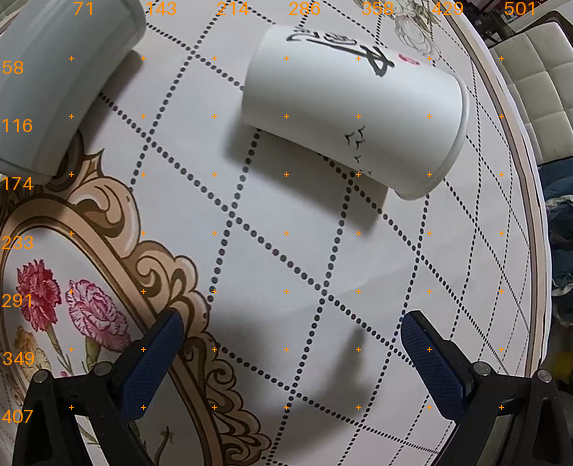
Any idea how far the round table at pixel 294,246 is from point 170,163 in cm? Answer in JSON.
{"value_cm": 7.9}
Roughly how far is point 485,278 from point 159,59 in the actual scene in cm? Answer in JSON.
{"value_cm": 28.8}
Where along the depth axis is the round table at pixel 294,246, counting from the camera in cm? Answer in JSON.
{"value_cm": 13.5}
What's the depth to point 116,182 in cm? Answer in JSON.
{"value_cm": 11.6}
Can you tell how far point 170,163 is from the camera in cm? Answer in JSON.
{"value_cm": 12.3}
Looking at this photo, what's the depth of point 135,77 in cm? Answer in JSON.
{"value_cm": 11.7}
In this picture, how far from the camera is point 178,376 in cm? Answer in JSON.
{"value_cm": 11.9}
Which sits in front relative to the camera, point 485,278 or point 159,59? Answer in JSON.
{"value": "point 159,59"}
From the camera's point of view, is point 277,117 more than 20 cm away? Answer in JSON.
{"value": false}
